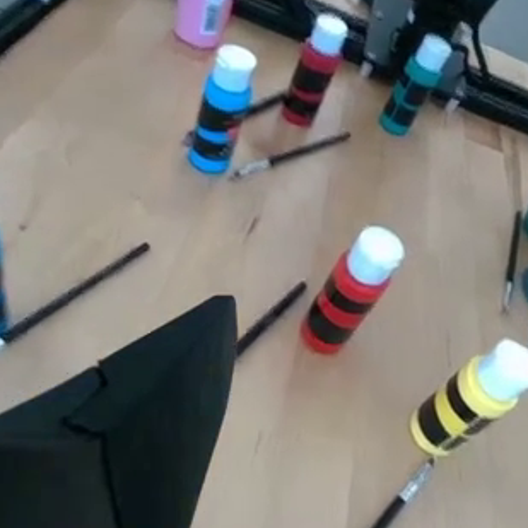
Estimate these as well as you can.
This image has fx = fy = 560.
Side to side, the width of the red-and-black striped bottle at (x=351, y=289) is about 0.03 m.
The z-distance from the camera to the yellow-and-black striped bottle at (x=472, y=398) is 0.31 m.
